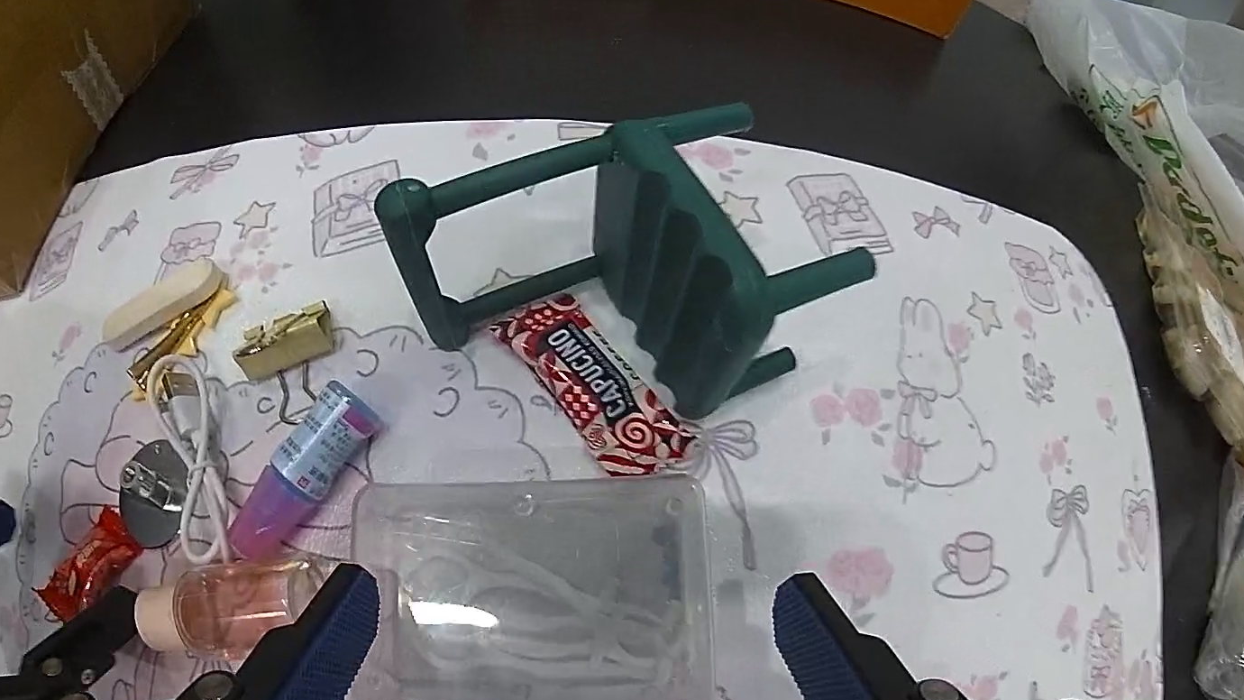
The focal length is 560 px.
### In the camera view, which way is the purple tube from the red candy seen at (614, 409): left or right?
Left

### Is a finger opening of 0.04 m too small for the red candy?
No

